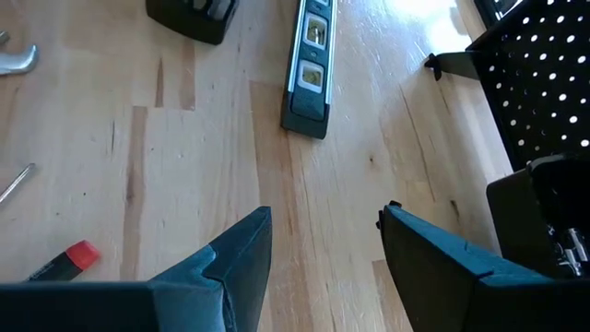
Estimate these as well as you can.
If I'm looking through this camera, how far away is pixel [368, 290] (inches)? Format: JSON
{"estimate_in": 9.0}
From where this photo was taken, how far away is pixel [186, 130] (inches)? Format: JSON
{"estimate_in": 8.6}
Does the camera see pixel [263, 160] from a shorter distance than pixel [149, 205]? Format: JSON
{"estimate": false}
Figure out whether pixel [76, 155] or pixel [360, 139] is nearer the camera. Format: JSON
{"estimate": "pixel [76, 155]"}
please estimate depth for pixel [142, 81]
Give it in inches. Format: JSON
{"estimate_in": 8.6}
